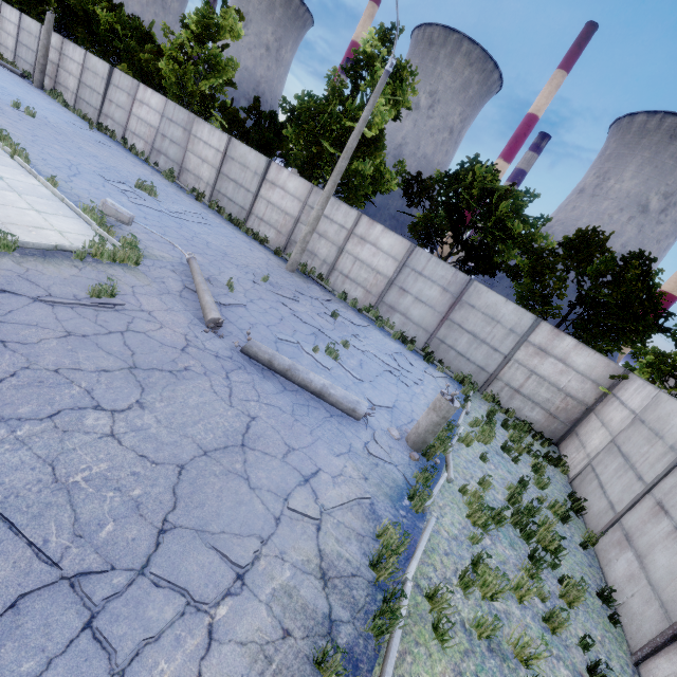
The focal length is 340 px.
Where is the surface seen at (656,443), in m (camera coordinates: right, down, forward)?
(7.62, 2.52, 8.11)

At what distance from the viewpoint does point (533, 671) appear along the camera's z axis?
4.38m

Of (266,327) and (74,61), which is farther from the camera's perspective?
(74,61)

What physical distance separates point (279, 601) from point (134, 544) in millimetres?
1596

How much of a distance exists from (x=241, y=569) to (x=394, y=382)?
24.2 feet

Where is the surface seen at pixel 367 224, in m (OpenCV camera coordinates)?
(1.33, -5.19, 15.45)

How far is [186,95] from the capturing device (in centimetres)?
2166

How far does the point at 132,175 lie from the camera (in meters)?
16.1

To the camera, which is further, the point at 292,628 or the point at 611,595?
the point at 611,595

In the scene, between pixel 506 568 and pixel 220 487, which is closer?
pixel 220 487

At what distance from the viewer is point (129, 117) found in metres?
21.4

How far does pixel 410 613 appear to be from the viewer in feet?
13.8

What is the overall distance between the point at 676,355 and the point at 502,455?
7389mm

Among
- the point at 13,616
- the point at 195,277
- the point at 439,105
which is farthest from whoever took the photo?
the point at 439,105

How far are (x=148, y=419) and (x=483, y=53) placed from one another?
3794 inches

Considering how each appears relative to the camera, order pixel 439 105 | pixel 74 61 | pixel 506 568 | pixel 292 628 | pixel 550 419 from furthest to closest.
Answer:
pixel 439 105
pixel 74 61
pixel 550 419
pixel 506 568
pixel 292 628

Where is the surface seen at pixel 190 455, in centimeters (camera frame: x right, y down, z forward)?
(-198, 157, 455)

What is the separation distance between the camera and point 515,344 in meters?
13.4

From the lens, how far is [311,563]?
4.11m

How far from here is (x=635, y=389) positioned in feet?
35.5

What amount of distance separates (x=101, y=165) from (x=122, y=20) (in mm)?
24011

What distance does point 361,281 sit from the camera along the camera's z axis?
15898mm

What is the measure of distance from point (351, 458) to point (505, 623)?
314 cm
